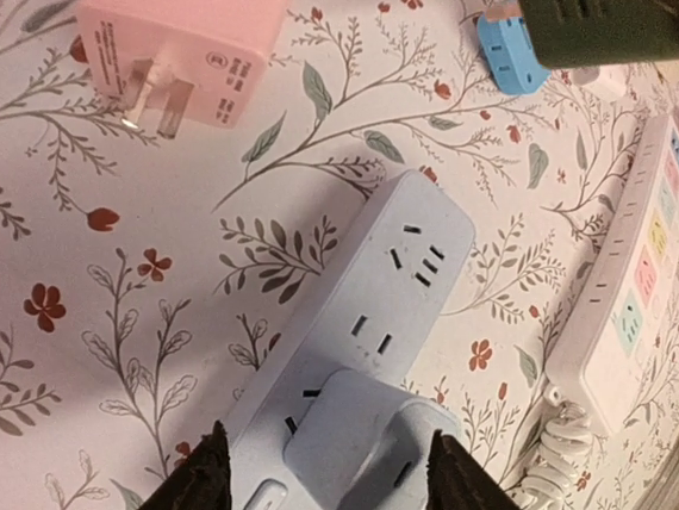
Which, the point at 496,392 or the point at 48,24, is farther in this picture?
the point at 496,392

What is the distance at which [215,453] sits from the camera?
0.083 m

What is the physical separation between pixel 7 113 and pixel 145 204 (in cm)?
7.3

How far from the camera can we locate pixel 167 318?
0.458 feet

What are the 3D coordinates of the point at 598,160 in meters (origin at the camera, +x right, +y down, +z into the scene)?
(0.198, -0.071, 0.262)

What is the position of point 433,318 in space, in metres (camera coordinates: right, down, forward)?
(0.036, 0.025, 0.154)

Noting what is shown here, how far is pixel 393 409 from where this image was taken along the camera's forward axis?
9.7 centimetres

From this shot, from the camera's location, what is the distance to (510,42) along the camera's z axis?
19.2 cm

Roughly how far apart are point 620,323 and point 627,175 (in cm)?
14.9

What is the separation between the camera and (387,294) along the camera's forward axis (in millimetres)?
146

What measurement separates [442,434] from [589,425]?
0.582ft

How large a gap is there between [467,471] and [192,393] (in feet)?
0.349

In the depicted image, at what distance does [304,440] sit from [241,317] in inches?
2.12

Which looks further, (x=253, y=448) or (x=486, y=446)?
(x=486, y=446)

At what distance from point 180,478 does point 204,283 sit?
0.086 m

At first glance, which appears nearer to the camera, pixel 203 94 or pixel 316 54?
pixel 203 94

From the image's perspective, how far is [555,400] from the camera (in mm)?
213

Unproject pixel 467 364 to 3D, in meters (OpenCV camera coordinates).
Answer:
(0.065, 0.055, 0.193)

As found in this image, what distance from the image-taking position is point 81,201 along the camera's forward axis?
12.9cm

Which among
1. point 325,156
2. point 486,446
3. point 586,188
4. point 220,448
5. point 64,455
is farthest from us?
point 586,188

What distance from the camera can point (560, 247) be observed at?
9.08 inches

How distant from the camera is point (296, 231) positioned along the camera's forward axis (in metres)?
0.162

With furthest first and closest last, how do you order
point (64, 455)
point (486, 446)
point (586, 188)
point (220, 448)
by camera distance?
point (586, 188)
point (486, 446)
point (64, 455)
point (220, 448)
